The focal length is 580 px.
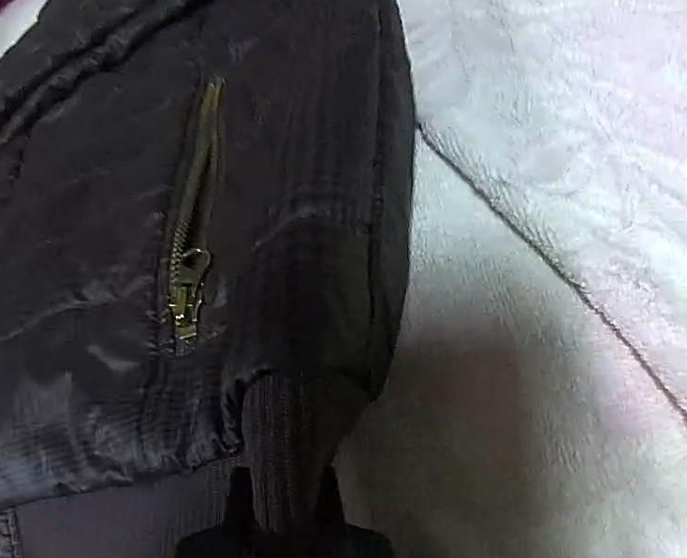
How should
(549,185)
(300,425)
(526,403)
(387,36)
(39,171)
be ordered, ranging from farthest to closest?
(39,171), (387,36), (549,185), (526,403), (300,425)

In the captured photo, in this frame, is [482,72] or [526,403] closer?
[526,403]

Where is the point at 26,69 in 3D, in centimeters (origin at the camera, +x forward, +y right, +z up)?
(36.7, -23.1, 16.3)

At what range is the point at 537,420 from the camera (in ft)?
0.449

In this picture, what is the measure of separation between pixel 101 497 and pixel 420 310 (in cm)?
11.6

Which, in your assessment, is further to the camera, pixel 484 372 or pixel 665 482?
pixel 484 372

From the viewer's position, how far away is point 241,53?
0.250 meters

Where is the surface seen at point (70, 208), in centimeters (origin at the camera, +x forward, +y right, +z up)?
(25.1, -12.8, 3.6)

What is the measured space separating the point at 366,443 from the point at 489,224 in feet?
0.242

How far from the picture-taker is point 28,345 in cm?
20.5

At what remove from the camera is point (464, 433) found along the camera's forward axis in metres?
0.143

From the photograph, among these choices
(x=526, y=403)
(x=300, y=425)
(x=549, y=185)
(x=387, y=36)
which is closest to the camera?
(x=300, y=425)

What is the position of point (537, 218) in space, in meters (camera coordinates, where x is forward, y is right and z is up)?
(0.159, 0.056, 0.018)

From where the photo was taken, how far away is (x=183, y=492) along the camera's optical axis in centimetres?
15.3

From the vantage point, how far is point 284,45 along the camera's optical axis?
230mm

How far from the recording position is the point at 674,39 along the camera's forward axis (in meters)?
0.174

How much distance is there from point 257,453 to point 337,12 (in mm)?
181

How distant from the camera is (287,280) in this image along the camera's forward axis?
14.5cm

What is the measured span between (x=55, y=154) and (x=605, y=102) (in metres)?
0.282

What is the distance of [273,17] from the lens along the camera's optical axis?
252mm

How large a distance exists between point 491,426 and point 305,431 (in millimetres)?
54

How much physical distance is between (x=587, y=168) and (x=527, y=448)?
85mm

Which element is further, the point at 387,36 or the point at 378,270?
the point at 387,36
